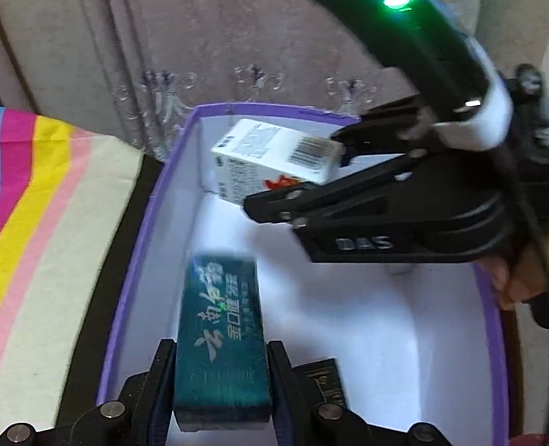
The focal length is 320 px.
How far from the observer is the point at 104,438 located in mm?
53

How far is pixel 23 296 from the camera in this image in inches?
6.44

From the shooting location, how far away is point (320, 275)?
0.865ft

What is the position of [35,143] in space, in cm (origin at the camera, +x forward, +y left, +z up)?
(22.3, 20.6, 7.9)

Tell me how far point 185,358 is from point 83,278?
125mm

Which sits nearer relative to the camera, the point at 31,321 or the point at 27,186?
the point at 31,321

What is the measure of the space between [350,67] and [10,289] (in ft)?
2.672

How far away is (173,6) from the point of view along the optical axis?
24.77 inches

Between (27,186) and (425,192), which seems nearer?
(425,192)

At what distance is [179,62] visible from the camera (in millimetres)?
748

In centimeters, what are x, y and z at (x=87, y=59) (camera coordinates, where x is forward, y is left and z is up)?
(64.7, 45.0, 44.0)

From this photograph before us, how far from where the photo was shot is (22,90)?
0.457m

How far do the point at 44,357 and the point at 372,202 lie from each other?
19.0 centimetres

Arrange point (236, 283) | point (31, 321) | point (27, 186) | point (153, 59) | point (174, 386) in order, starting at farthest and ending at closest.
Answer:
point (153, 59)
point (27, 186)
point (31, 321)
point (236, 283)
point (174, 386)

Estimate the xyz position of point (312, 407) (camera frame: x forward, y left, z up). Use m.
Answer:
(0.076, -0.012, -0.048)

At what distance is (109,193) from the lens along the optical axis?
22.5 centimetres

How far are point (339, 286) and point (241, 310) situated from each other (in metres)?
0.163

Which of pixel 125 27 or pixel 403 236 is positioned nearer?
pixel 403 236

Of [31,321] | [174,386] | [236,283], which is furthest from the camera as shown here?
[31,321]

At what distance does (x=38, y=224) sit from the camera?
0.205 meters

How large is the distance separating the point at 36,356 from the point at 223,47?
2.641 feet

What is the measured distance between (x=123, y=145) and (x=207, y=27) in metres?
0.612

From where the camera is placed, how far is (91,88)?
697mm
